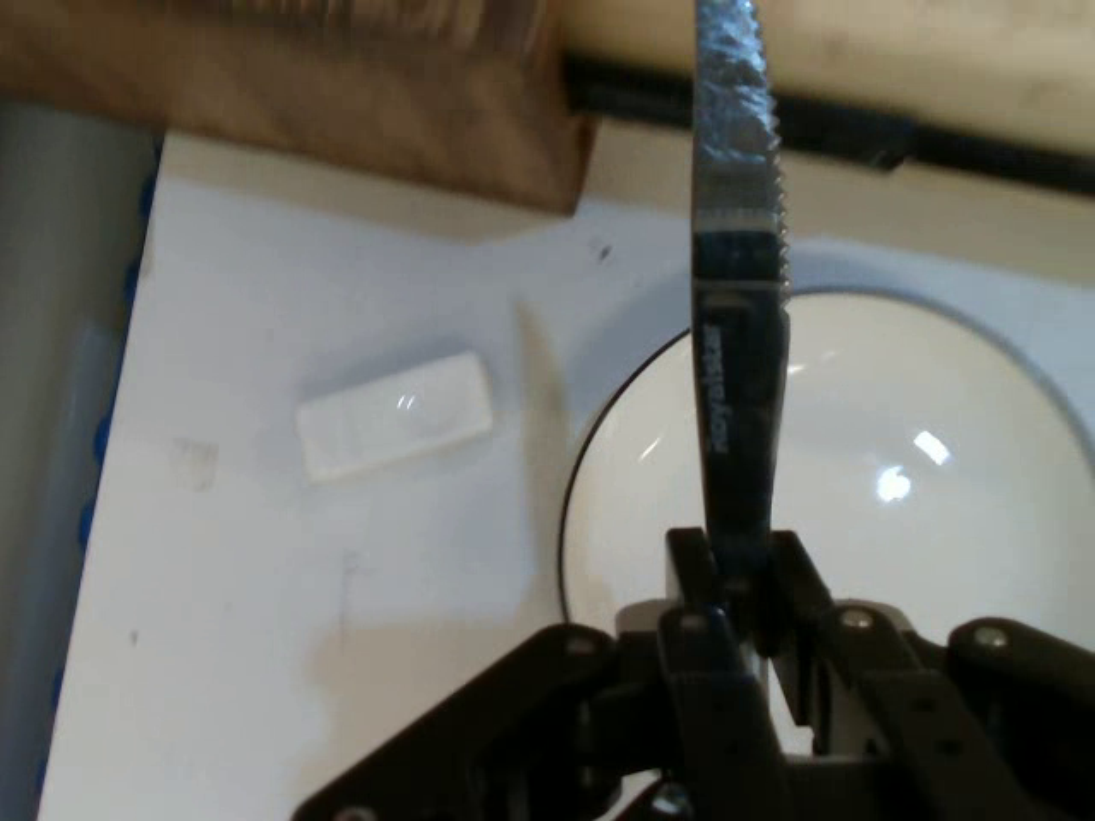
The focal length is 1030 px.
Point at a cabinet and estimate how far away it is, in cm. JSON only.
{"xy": [308, 86], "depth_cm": 31.7}
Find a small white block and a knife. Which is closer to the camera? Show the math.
Small white block: at (394, 418), depth ≈ 38.5 cm
Knife: at (739, 307), depth ≈ 15.4 cm
Depths: 15.4 < 38.5
Closer to the camera: knife
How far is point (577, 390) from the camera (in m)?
0.390
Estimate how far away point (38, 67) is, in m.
0.368
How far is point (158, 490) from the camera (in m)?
0.408
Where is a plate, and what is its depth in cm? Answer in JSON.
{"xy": [892, 495], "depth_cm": 37.1}
